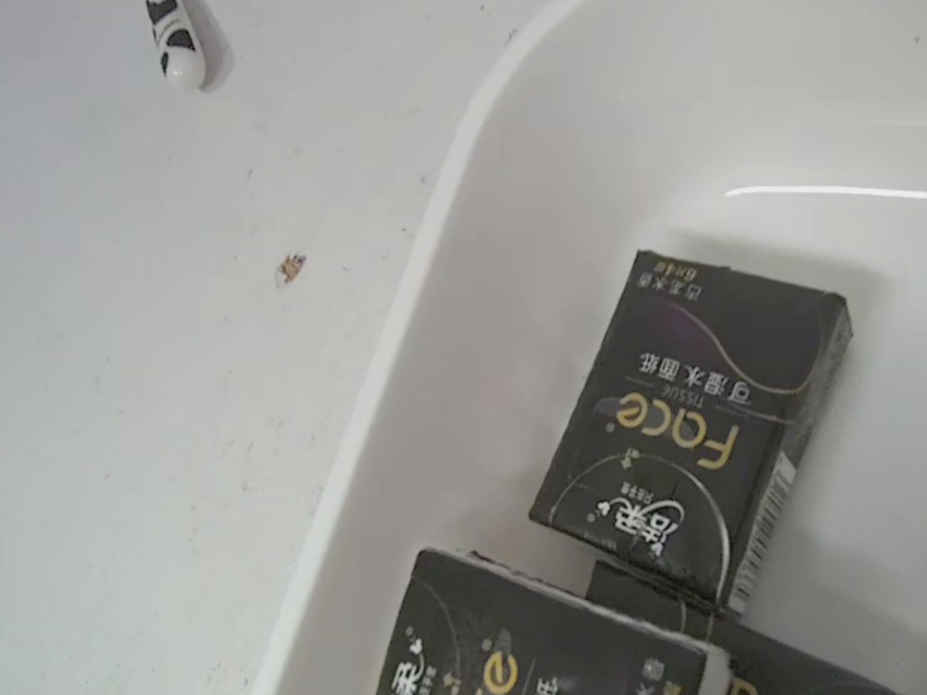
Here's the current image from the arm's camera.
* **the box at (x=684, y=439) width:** 4.6 centimetres.
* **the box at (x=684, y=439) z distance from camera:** 16.6 centimetres.
